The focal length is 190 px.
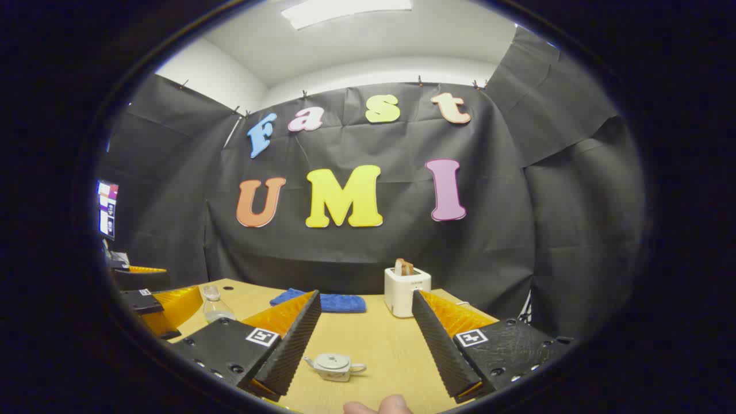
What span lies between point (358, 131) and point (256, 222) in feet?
2.54

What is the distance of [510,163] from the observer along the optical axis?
694 millimetres

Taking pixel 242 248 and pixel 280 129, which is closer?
pixel 242 248

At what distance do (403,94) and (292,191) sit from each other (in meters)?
0.98

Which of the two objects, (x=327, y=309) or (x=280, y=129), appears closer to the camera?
(x=327, y=309)

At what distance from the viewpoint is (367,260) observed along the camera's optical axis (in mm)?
746

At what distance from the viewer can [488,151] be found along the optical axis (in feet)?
2.43

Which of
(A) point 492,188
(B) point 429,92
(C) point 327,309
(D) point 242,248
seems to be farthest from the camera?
(B) point 429,92

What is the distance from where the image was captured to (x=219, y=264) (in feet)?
2.55

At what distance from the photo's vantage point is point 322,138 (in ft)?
3.00

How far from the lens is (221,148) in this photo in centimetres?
93.1

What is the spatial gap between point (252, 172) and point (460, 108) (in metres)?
1.33

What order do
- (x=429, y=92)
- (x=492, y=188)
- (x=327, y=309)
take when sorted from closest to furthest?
(x=327, y=309) → (x=492, y=188) → (x=429, y=92)

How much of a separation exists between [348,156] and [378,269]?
61.8 centimetres

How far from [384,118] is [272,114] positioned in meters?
0.85

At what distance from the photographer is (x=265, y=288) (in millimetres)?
713

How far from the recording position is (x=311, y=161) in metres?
0.89

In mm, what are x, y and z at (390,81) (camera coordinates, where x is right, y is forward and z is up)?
(160, 1060, 1143)

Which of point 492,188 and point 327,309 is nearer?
point 327,309

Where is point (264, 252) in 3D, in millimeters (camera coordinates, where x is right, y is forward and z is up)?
(-525, 782, -225)

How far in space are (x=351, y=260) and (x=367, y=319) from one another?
306 mm

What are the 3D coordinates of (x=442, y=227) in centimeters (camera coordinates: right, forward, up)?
(30.7, 73.3, -7.6)

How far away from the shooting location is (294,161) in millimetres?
900
